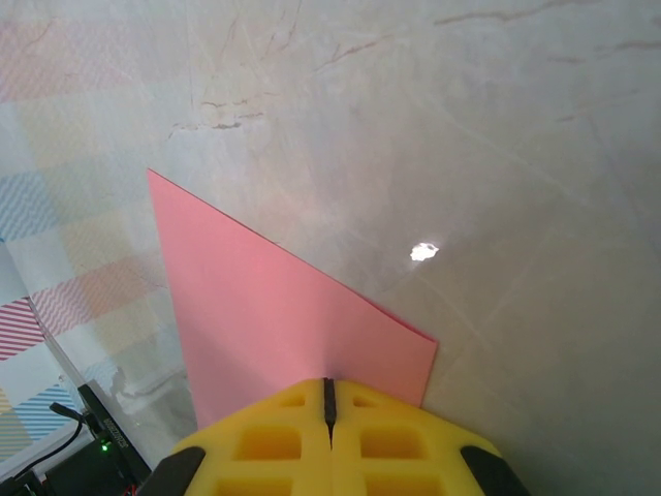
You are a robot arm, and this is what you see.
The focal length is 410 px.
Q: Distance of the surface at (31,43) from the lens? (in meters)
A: The camera is 0.146 m from the surface at (31,43).
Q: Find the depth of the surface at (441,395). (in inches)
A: About 2.8 in.
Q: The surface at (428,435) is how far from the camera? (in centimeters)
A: It's 6.6 cm away.
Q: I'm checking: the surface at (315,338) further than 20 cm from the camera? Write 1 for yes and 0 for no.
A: 0
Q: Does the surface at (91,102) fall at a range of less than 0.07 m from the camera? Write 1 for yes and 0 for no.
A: 0
